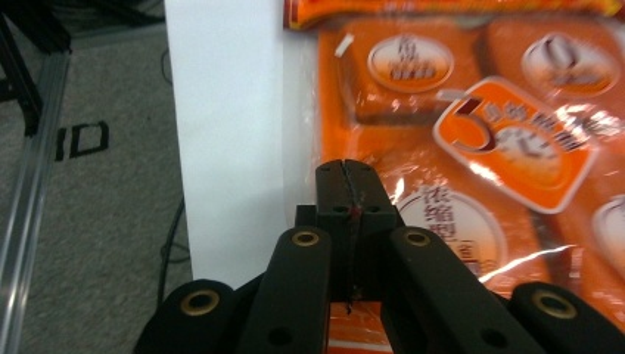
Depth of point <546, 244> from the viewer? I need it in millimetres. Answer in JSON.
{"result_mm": 107}

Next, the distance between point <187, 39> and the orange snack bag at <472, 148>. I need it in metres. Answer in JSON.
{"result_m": 0.161}

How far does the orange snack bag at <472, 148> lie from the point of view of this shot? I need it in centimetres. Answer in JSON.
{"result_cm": 12.4}

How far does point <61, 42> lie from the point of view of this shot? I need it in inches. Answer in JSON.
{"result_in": 41.4}

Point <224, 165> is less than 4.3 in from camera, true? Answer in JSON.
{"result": false}

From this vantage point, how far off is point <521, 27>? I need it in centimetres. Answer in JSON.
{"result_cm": 15.3}

